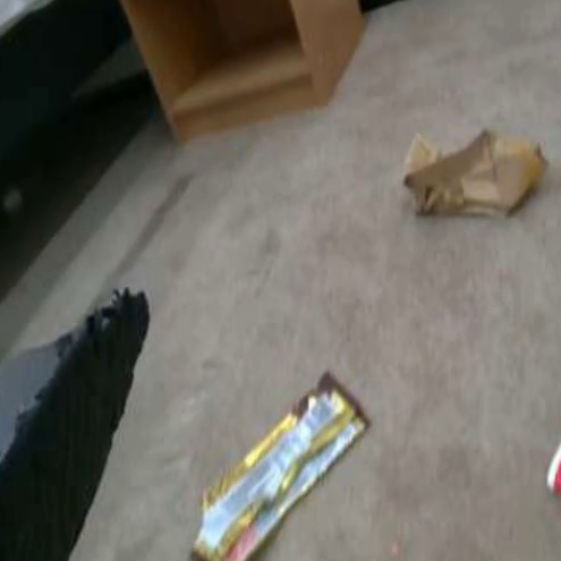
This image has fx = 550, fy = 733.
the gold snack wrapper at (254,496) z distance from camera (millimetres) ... 540
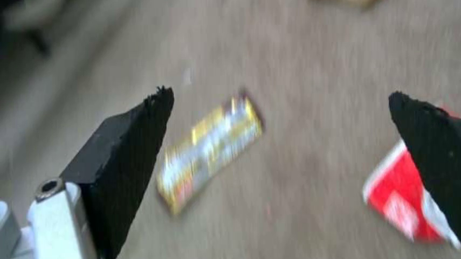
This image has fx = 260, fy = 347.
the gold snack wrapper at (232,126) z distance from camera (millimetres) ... 473
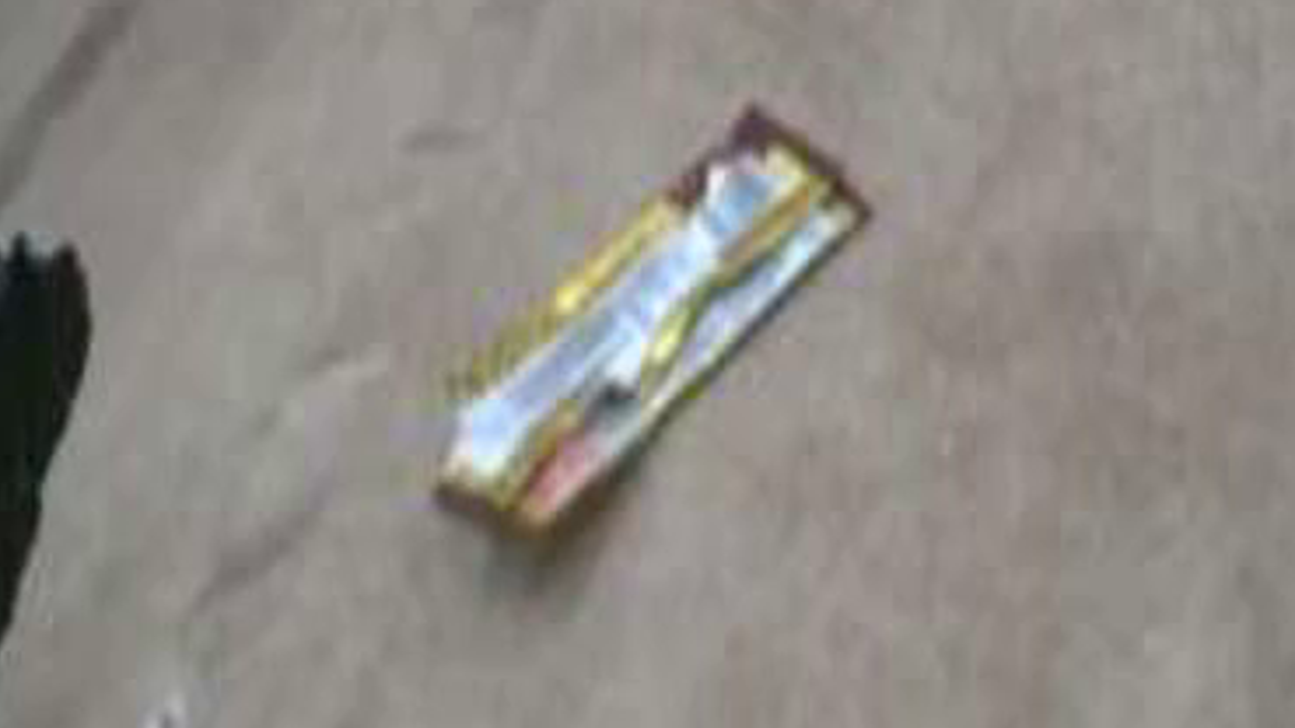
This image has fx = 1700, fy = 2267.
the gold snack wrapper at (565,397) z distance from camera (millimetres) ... 660
